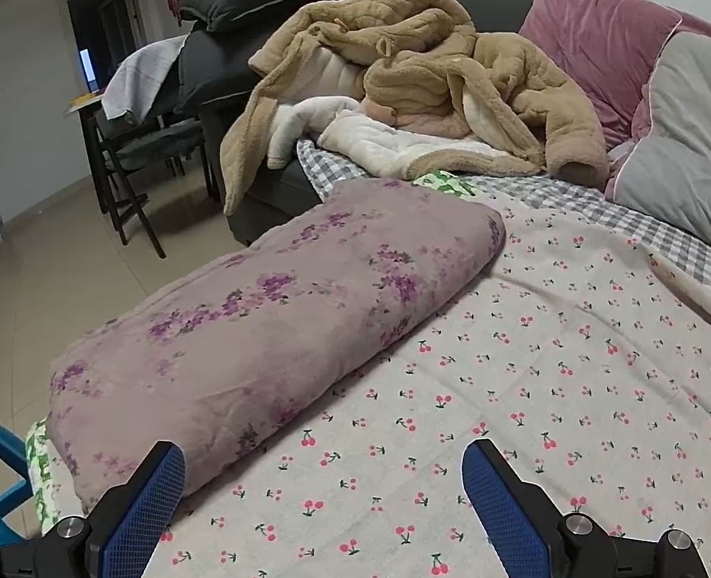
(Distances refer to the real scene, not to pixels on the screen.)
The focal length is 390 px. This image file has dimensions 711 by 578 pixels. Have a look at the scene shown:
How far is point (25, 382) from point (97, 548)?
1277mm

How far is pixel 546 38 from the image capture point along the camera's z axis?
0.750 metres

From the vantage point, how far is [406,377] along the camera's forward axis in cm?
37.0

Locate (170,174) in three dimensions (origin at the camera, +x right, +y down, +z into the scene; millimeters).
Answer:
(-1115, -735, 2171)

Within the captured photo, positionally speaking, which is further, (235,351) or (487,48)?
(487,48)

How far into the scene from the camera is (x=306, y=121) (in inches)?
33.07

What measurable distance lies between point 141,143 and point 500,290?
4.333 feet

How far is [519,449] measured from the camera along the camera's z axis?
0.299m

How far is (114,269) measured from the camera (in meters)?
1.312

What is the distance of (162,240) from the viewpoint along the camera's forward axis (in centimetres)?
143.6

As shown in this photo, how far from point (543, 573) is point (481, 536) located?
23.1 cm

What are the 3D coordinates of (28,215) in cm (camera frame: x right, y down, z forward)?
(-245.8, -66.0, 221.0)

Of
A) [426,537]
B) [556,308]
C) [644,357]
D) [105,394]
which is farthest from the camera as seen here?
[556,308]

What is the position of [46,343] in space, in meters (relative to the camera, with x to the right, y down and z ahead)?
(-1.025, 0.150, 1.009)

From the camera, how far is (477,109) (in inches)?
28.79

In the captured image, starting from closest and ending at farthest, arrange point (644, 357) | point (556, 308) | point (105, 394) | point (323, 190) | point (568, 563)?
1. point (568, 563)
2. point (105, 394)
3. point (644, 357)
4. point (556, 308)
5. point (323, 190)

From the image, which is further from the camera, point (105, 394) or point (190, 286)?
point (190, 286)

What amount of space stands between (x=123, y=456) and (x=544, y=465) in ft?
1.129

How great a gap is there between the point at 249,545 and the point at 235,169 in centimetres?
83.5

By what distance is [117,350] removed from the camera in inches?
13.87

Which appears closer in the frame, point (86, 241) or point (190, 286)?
point (190, 286)

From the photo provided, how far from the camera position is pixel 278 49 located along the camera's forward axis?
2.642 feet

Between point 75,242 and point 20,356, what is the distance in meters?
0.822
